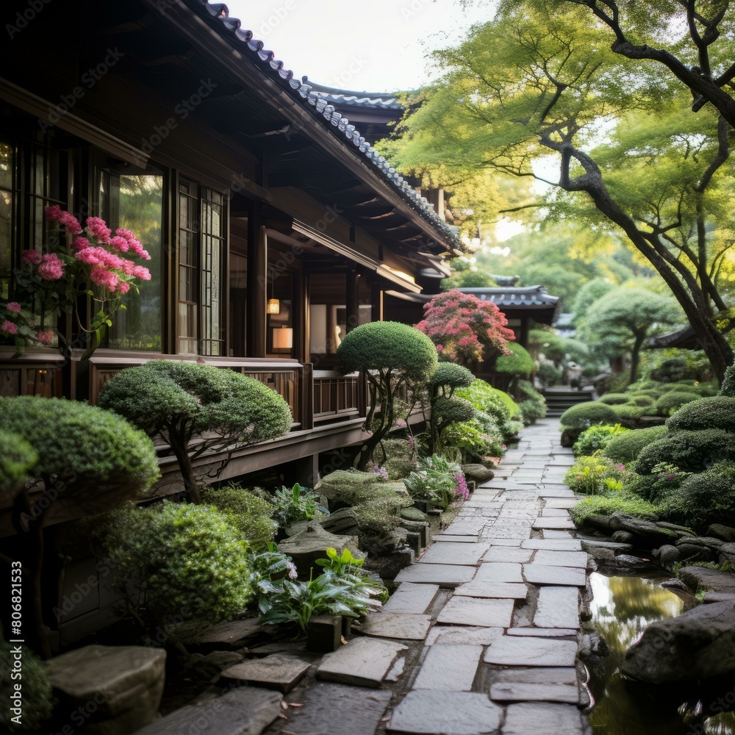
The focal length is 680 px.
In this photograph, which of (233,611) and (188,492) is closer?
(233,611)

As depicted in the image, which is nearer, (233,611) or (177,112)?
(233,611)

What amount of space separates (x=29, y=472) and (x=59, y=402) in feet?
1.29

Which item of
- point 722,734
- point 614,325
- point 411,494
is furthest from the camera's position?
point 614,325

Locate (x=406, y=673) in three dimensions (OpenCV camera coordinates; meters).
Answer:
(0.26, 2.05, 4.59)

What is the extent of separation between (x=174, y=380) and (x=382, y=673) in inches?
97.0

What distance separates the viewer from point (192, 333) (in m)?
7.23

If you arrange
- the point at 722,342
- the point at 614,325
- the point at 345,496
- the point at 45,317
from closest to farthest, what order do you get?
the point at 45,317 < the point at 345,496 < the point at 722,342 < the point at 614,325

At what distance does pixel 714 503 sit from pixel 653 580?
176cm

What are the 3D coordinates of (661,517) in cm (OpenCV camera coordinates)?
(397, 202, 923)

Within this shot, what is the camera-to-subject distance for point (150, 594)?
13.4 feet

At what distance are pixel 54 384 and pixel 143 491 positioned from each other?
1274mm

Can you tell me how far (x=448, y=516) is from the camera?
977 cm

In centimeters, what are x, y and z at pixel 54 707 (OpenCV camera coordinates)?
(-148, 160, 323)

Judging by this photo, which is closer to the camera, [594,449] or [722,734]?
[722,734]

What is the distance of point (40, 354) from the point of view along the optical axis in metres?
4.42

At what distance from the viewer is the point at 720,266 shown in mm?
18375

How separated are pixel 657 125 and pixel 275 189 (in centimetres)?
954

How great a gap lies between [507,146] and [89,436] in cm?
1237

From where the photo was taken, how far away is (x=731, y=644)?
488 centimetres

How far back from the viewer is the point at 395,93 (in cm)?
1684

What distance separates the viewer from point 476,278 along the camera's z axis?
88.0 feet

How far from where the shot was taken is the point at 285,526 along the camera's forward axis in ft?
22.6
